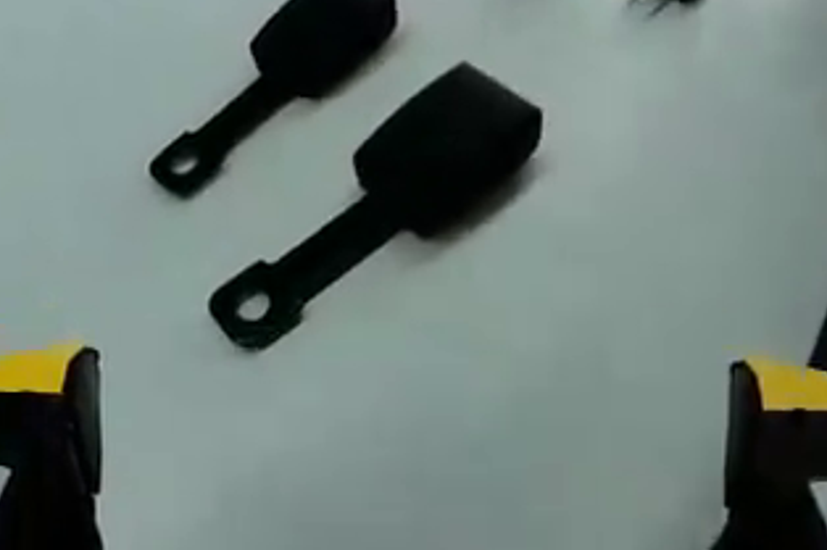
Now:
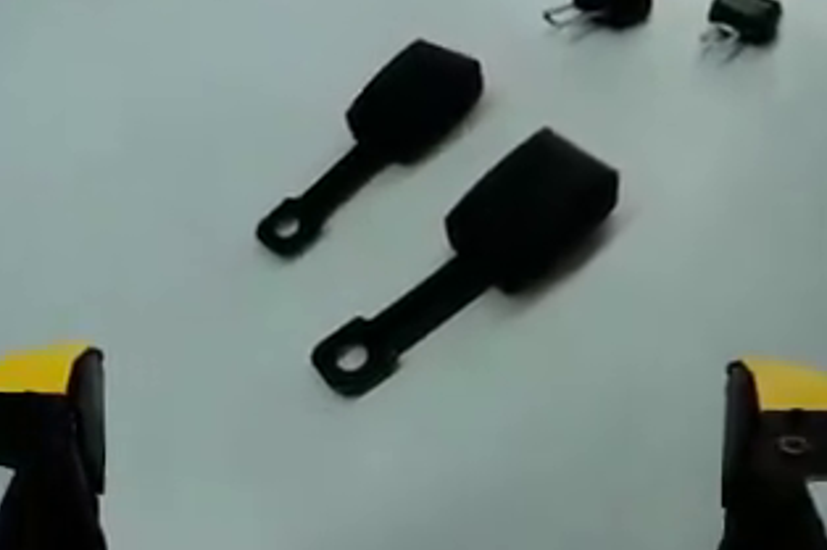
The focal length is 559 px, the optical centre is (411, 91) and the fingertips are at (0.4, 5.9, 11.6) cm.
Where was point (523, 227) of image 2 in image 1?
[438, 166]
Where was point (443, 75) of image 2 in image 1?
[356, 7]
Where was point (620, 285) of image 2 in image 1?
[542, 233]
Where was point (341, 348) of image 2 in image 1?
[240, 296]
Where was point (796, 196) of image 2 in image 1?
[727, 151]
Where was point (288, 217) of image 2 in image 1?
[184, 152]
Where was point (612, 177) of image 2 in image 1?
[534, 117]
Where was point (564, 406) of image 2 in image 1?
[485, 362]
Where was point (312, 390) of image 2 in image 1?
[209, 342]
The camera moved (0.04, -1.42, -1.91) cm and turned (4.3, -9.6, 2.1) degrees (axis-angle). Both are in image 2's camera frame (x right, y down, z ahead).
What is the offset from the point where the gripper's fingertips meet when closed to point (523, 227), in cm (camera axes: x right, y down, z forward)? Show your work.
Match in image 1: (438, 166)
Lens distortion: too large to triangulate
Estimated depth ≈ 23.6 cm
Right of the camera ≈ 4.9 cm
Down from the camera ≈ 5.9 cm
From the fingertips = (right, down, depth) − fingertips = (4.9, 5.9, 23.6) − (0.4, 5.9, 11.6) = (4.5, 0.0, 12.0) cm
Would closing now pinch that exact spot? no
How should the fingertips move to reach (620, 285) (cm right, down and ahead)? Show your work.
Match in image 1: (542, 233)
Lens distortion: too large to triangulate
Estimated depth ≈ 23.6 cm
Right of the camera ≈ 9.7 cm
Down from the camera ≈ 9.0 cm
From the fingertips = (right, down, depth) − fingertips = (9.7, 9.0, 23.6) − (0.4, 5.9, 11.6) = (9.3, 3.1, 12.0) cm
Would closing now pinch that exact spot? no
